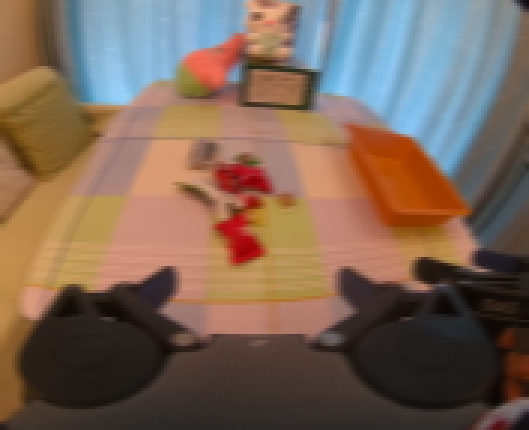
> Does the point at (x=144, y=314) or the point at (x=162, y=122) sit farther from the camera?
the point at (x=162, y=122)
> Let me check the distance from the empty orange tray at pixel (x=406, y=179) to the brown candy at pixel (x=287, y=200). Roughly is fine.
approx. 13 inches
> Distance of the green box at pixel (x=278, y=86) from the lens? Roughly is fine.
approx. 23 inches
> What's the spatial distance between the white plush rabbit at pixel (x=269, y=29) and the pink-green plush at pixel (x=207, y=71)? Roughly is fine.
approx. 8 inches
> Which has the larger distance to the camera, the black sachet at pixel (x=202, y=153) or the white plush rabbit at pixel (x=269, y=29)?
the white plush rabbit
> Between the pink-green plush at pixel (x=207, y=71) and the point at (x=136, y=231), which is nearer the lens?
the point at (x=136, y=231)
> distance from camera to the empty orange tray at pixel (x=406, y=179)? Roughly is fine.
approx. 20 inches
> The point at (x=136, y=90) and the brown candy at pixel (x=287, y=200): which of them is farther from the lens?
the point at (x=136, y=90)
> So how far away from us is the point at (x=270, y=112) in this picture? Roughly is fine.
approx. 24 inches
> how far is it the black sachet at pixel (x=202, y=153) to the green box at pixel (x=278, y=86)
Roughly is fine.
approx. 13 inches
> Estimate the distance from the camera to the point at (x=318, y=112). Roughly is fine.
approx. 26 inches
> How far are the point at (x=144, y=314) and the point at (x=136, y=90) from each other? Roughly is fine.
approx. 51 inches
